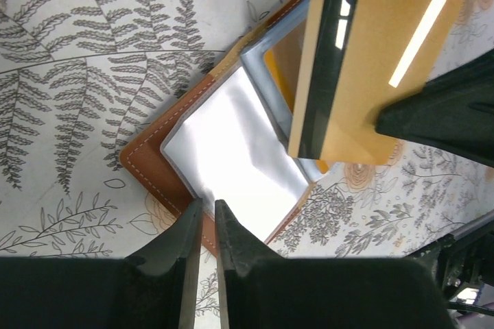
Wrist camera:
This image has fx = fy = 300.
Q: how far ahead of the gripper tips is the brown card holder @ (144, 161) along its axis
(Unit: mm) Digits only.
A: 8
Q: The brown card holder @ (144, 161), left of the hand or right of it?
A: left
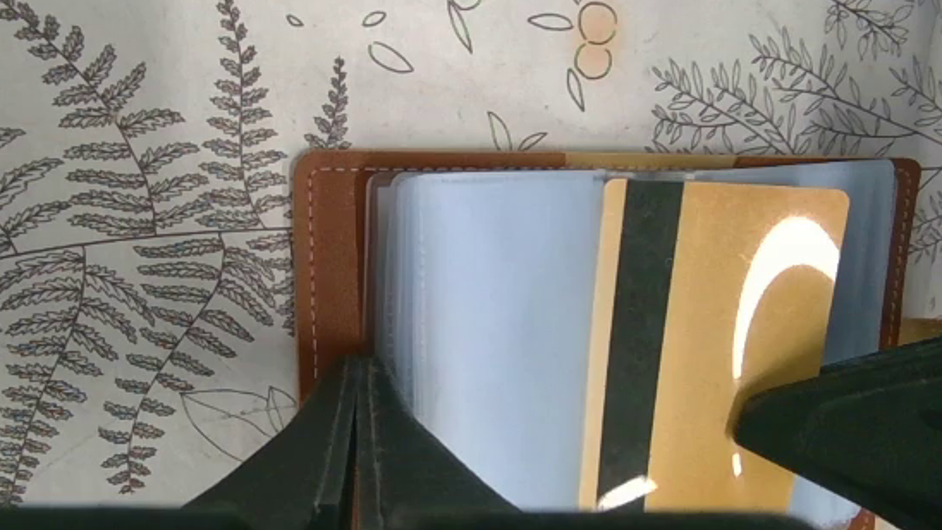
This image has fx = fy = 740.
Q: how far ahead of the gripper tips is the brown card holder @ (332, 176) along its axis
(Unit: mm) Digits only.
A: 28
